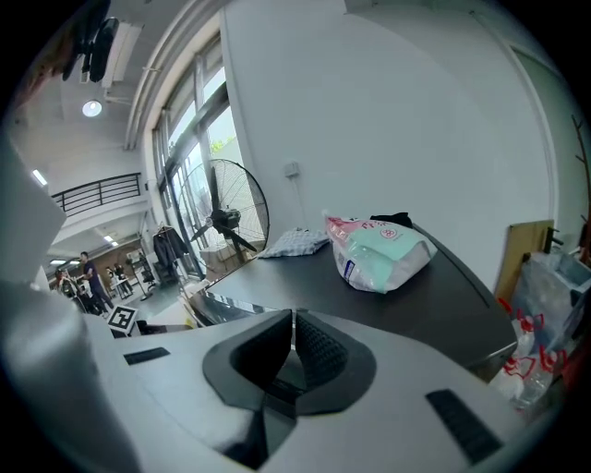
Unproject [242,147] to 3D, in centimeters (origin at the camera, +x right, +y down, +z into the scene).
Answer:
(-41.7, -71.5, 94.0)

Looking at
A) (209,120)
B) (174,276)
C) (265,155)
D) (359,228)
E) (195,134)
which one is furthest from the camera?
(174,276)

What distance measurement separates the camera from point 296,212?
0.922 meters

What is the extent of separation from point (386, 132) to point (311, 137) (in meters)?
0.418

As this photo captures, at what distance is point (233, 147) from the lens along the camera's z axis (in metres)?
1.407

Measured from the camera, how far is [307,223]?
3.000ft

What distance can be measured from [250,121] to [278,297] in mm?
1204

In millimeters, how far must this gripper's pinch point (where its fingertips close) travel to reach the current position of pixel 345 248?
150

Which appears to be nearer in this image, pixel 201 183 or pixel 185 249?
pixel 201 183

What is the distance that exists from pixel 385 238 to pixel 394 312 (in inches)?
3.79

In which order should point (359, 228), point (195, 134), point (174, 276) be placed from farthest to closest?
point (174, 276) → point (195, 134) → point (359, 228)

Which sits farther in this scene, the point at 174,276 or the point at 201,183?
the point at 174,276

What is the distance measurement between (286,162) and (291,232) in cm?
53.4

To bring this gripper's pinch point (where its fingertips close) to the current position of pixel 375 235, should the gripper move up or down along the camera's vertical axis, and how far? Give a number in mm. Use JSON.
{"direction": "up", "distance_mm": 58}

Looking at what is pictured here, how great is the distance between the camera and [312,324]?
3.29 inches

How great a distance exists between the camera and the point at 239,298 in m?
0.272

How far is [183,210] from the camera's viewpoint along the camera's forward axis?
233.2cm

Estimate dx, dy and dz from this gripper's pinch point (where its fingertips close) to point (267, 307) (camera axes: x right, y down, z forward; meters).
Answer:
(-0.042, 0.067, 0.120)

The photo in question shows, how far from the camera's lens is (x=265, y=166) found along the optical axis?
921mm

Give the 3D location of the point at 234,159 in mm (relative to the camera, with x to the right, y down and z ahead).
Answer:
(-731, -942, 1450)

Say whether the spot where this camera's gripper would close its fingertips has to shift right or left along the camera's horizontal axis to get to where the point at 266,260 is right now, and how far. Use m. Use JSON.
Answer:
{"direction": "left", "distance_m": 0.093}

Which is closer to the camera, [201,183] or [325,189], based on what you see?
[325,189]

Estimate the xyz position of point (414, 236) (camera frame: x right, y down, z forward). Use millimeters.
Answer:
(154, -3, 149)

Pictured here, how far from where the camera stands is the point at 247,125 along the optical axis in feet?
2.846

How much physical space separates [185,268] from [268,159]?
3.600 m

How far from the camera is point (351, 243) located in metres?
0.208

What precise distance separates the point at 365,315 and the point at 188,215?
298.2 cm
